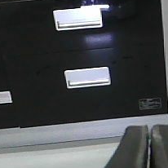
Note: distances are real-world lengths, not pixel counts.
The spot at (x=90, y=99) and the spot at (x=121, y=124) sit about 0.6 ft from each other.
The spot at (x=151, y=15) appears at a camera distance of 4.6 ft.
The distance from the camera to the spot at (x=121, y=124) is 5.5 ft.
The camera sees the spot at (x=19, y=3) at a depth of 4.7 ft.
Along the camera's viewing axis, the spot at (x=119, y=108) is 5.3 ft out.
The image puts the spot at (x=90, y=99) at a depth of 5.3 ft.
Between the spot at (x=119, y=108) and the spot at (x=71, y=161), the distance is 0.9 ft.
